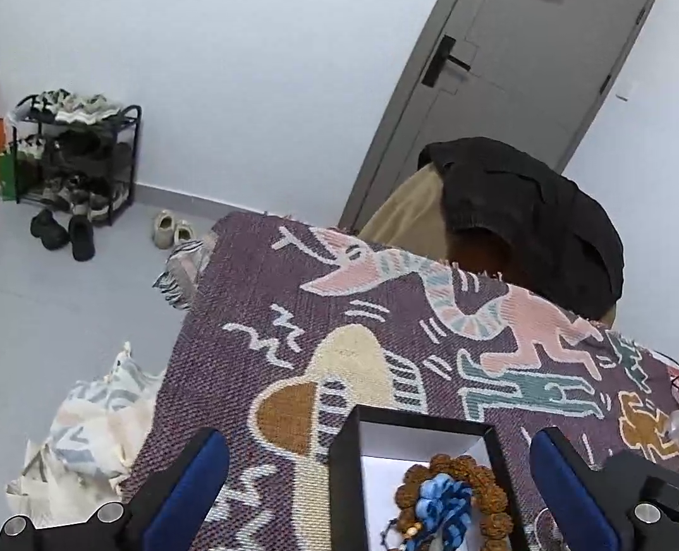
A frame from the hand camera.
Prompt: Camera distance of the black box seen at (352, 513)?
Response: Around 18 cm.

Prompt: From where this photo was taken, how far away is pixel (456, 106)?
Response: I'd estimate 149 cm.

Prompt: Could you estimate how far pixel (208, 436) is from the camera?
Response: Looks like 10 cm.

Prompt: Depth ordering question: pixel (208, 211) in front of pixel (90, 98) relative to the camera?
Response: No.

